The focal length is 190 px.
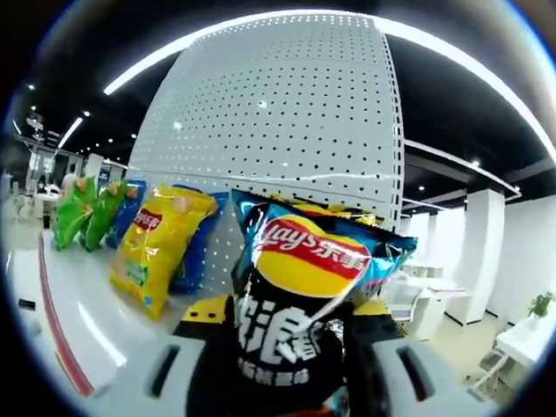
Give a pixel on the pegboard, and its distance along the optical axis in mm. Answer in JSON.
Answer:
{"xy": [287, 129], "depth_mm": 301}

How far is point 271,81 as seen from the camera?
323 mm

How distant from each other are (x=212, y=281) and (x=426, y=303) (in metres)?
2.471

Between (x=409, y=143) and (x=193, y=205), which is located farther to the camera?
(x=409, y=143)

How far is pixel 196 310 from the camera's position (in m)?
0.080

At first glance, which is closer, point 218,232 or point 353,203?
point 353,203

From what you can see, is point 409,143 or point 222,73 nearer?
point 222,73

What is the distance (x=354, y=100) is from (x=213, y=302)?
1.163 feet

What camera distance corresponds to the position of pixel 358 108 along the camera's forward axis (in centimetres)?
27.2

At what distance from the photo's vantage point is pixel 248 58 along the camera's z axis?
13.85 inches

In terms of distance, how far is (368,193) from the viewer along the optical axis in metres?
0.255

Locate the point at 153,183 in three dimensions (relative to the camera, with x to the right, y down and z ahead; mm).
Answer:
(-304, -61, 376)

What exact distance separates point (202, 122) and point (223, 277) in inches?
12.72

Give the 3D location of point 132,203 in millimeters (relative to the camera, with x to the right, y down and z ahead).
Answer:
(-364, -12, 358)

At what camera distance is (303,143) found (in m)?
0.291

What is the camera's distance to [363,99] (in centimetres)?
27.0

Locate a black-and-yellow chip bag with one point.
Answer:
(296, 296)

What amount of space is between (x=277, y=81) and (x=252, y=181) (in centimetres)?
22.2

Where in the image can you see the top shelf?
[76, 322]

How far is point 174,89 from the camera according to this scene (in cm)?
41.5
